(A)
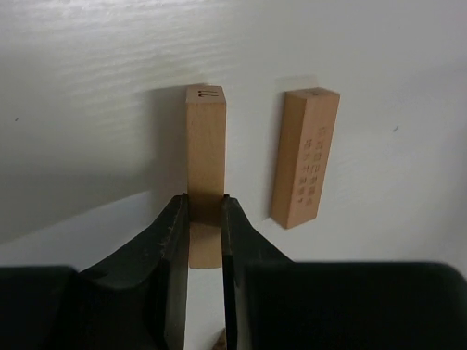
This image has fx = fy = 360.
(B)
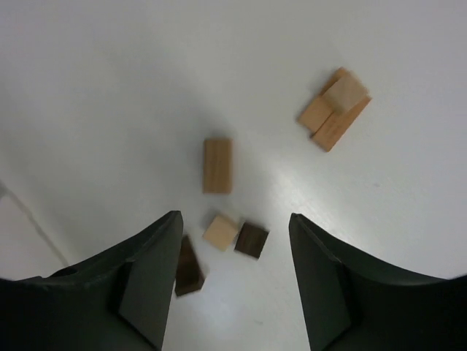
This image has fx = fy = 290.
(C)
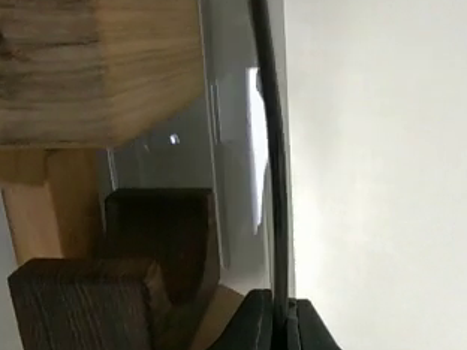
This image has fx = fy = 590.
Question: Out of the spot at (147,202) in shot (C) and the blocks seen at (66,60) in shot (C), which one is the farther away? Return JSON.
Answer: {"estimate": "spot at (147,202) in shot (C)"}

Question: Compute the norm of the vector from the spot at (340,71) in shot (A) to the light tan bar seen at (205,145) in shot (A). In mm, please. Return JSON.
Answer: {"estimate_mm": 103}

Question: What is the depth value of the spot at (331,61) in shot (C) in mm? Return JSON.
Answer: {"estimate_mm": 195}

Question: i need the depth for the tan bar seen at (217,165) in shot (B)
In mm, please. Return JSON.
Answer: {"estimate_mm": 307}

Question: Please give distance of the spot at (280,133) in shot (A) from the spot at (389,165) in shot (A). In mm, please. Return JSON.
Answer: {"estimate_mm": 123}

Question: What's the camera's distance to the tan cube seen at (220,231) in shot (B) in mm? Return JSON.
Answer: {"estimate_mm": 325}

